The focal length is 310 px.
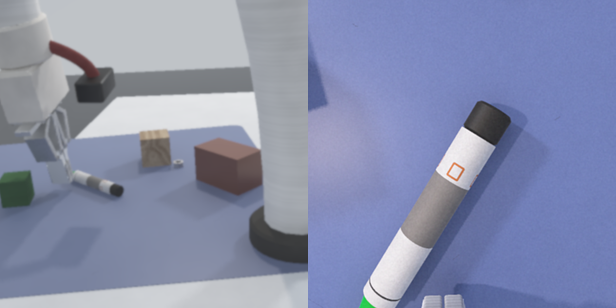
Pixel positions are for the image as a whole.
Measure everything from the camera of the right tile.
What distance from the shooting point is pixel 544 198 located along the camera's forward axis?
0.401 feet

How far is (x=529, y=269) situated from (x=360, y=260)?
0.07 meters

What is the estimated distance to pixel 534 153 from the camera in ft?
0.40

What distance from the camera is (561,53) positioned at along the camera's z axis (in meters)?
0.12

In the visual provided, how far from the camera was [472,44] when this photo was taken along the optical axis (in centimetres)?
12.4

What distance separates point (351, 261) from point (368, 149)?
1.90 inches

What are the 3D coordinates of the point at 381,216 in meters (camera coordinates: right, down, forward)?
(-0.034, 0.026, 0.129)

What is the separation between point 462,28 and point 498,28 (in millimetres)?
14

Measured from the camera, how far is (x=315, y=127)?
0.13 m

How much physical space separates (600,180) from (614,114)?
0.081 ft

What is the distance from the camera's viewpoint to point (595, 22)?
119 millimetres

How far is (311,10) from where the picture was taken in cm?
13.0

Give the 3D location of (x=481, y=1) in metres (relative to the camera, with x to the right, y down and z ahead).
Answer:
(0.007, -0.060, 0.123)

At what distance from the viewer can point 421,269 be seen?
0.13 meters
